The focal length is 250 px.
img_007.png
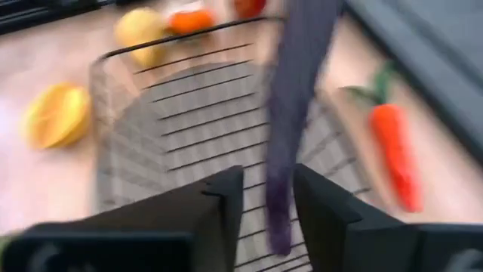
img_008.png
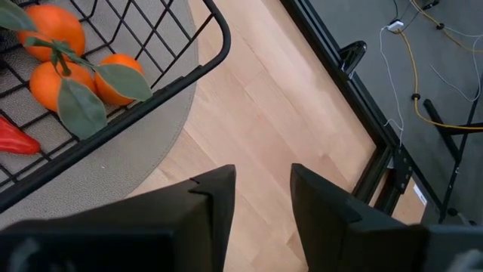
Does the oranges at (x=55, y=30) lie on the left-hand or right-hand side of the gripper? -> Left
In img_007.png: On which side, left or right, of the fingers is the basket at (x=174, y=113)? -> Left
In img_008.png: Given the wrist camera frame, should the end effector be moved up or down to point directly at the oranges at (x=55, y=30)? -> Up
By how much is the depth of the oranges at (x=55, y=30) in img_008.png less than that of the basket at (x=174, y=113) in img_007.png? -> 18.4 cm
